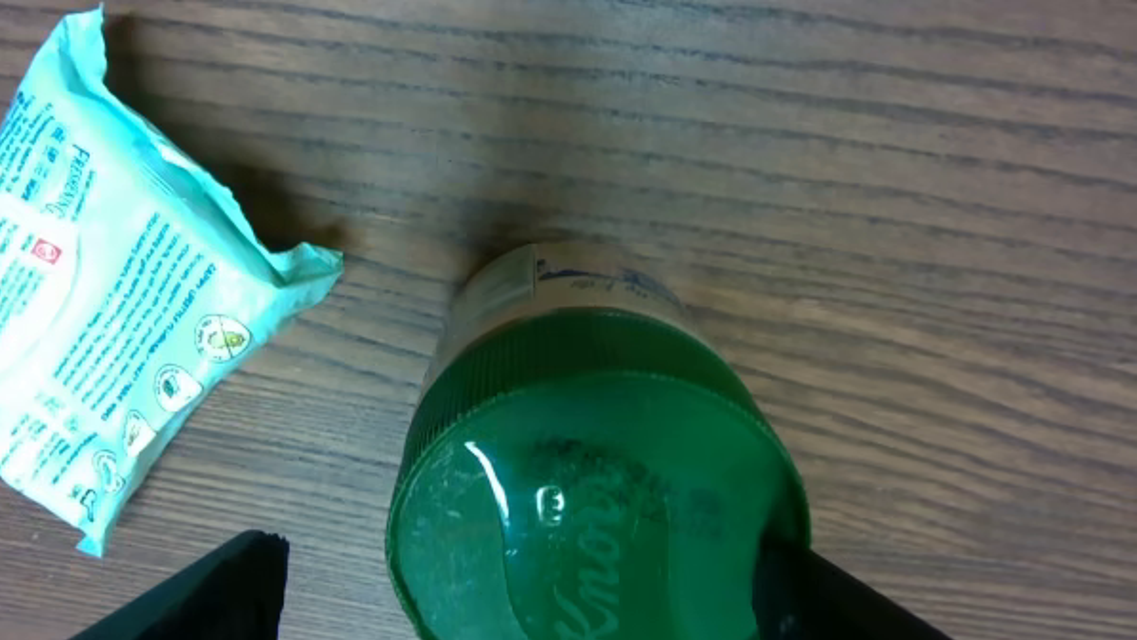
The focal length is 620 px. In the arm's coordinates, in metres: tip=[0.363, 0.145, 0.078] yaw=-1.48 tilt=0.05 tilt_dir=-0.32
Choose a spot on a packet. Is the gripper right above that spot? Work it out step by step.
Packet: at (105, 288)
Where the gripper would land: (521, 564)
Gap right in the picture ≈ -0.095 m
Gap up in the picture ≈ 0.026 m
Picture right, in the arm's axes = (cos(yaw), sin(yaw)) = (cos(-1.48), sin(-1.48)) = (0.091, -0.996)
Picture up, in the arm's axes = (-sin(yaw), cos(yaw)) = (0.996, 0.091)
Move = gap right · picture right + gap up · picture up = -0.095 · (0.091, -0.996) + 0.026 · (0.996, 0.091) = (0.017, 0.097) m
Goal = tip + move = (0.363, 0.145) + (0.017, 0.097) = (0.380, 0.242) m
Distance to move = √(0.017² + 0.097²) = 0.098 m
Lined up (within 0.02 m)? 0.098 ≥ 0.02, so no
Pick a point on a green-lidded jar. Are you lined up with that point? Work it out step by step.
Green-lidded jar: at (597, 484)
Where the gripper would land: (521, 564)
Gap right in the picture ≈ 0.011 m
Gap up in the picture ≈ 0.014 m
Picture right, in the arm's axes = (cos(yaw), sin(yaw)) = (cos(-1.48), sin(-1.48)) = (0.091, -0.996)
Picture up, in the arm's axes = (-sin(yaw), cos(yaw)) = (0.996, 0.091)
Move = gap right · picture right + gap up · picture up = 0.011 · (0.091, -0.996) + 0.014 · (0.996, 0.091) = (0.015, -0.010) m
Goal = tip + move = (0.363, 0.145) + (0.015, -0.010) = (0.378, 0.135) m
Distance to move = √(0.015² + (-0.010)²) = 0.018 m
Lined up (within 0.02 m)? 0.018 < 0.02, so yes
